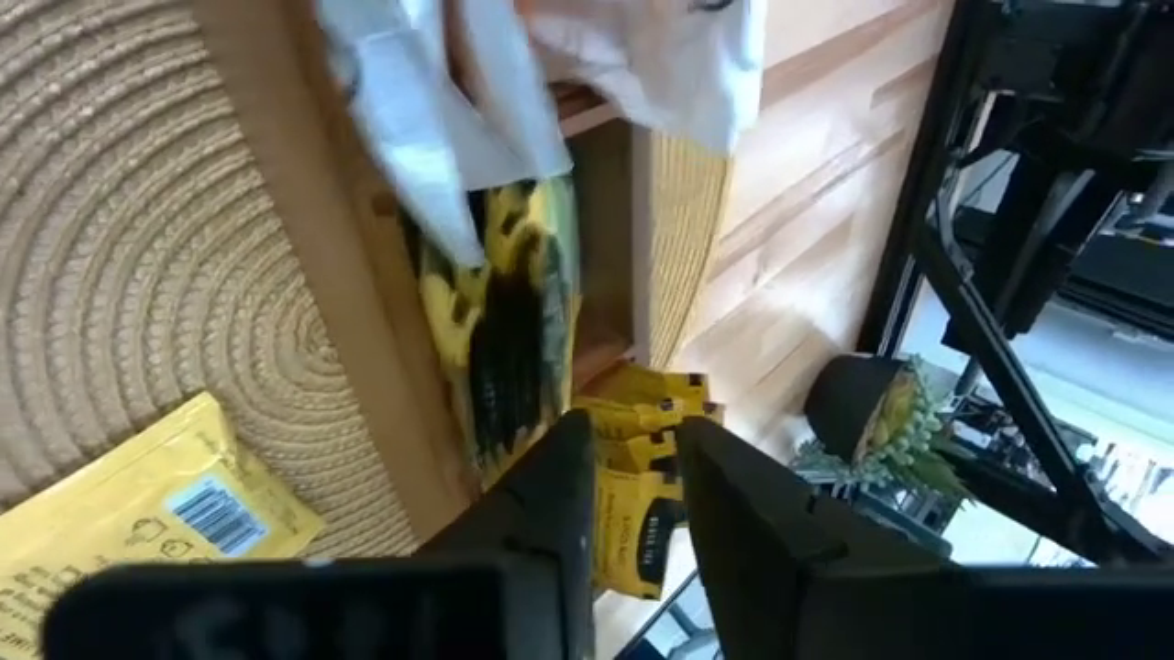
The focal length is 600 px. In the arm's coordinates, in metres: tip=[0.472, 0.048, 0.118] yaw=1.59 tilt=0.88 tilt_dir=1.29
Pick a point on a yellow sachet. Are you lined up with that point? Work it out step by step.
Yellow sachet: at (177, 501)
Where the gripper would land if lowered straight down: (363, 279)
Gap right in the picture ≈ -0.061 m
Gap up in the picture ≈ -0.037 m
Picture right, in the arm's axes = (cos(yaw), sin(yaw)) = (cos(1.59), sin(1.59)) = (-0.019, 1.000)
Picture up, in the arm's axes = (-sin(yaw), cos(yaw)) = (-1.000, -0.019)
Move = gap right × picture right + gap up × picture up = -0.061 × (-0.019, 1.000) + (-0.037) × (-1.000, -0.019) = (0.038, -0.060) m
New position = tip + move = (0.472, 0.048) + (0.038, -0.060) = (0.510, -0.012) m
Distance to move = √(0.038² + (-0.060)²) = 0.071 m
Lined up (within 0.02 m)? 0.071 ≥ 0.02, so no
